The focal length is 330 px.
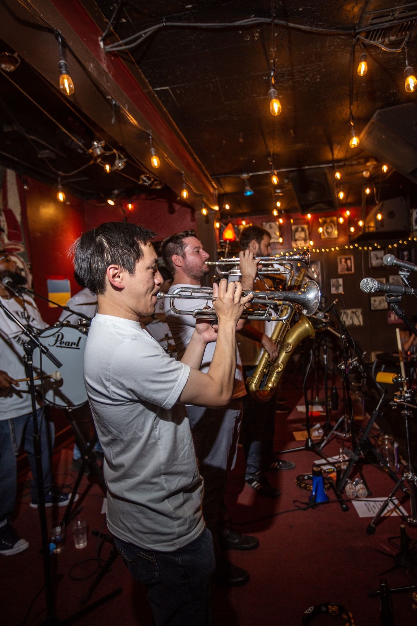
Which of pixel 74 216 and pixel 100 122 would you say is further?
pixel 74 216

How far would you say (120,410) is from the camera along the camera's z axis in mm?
1263

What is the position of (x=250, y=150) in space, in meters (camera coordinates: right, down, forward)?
(0.76, -2.95, 6.09)

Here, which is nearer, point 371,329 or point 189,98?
point 189,98

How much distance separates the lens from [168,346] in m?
4.41

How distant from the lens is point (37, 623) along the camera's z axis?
2.15 m

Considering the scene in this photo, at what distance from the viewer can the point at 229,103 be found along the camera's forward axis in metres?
4.59

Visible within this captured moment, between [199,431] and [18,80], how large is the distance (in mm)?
3952

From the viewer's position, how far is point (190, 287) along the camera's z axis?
2287 mm

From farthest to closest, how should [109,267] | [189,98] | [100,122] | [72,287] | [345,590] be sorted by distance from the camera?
[72,287], [189,98], [100,122], [345,590], [109,267]

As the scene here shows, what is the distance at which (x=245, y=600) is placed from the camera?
220cm

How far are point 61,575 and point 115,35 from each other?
4722 millimetres

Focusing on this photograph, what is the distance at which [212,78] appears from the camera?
159 inches

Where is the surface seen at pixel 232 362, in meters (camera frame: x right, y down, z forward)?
(0.10, 0.20, 1.34)

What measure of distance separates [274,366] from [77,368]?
1.98 m

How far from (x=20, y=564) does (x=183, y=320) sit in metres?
2.38

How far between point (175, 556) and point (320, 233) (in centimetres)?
940

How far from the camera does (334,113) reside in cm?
498

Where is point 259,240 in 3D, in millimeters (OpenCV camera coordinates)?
(552, -780, 3605)

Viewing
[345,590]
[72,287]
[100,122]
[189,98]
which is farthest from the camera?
[72,287]

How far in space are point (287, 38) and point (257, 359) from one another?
3701 millimetres

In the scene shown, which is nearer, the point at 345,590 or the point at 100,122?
the point at 345,590

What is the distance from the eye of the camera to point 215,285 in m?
1.83
